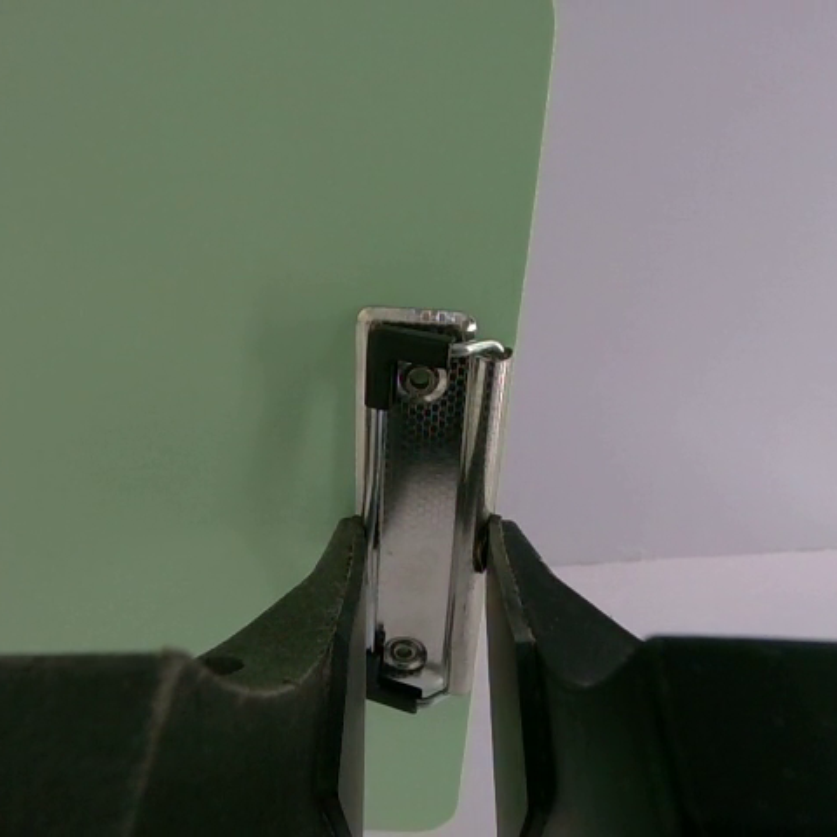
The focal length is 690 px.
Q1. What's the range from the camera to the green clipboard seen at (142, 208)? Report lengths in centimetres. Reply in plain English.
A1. The distance between the lens and the green clipboard seen at (142, 208) is 12.7 centimetres.

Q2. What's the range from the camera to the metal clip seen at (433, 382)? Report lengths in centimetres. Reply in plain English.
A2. The distance between the lens and the metal clip seen at (433, 382) is 13.0 centimetres.

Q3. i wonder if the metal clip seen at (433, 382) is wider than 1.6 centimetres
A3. Yes

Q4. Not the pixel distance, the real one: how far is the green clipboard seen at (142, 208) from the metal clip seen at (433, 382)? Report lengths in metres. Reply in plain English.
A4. distance from the green clipboard seen at (142, 208) to the metal clip seen at (433, 382) is roughly 0.063 metres

